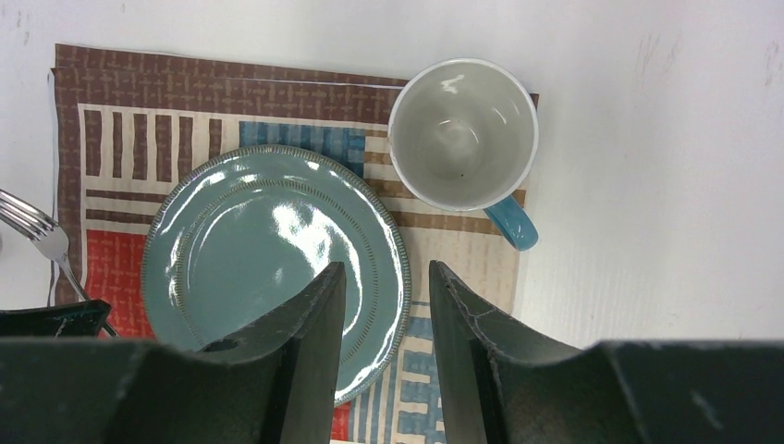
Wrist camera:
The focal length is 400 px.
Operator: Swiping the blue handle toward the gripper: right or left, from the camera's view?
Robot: Left.
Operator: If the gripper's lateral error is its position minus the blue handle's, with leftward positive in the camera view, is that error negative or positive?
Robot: Positive.
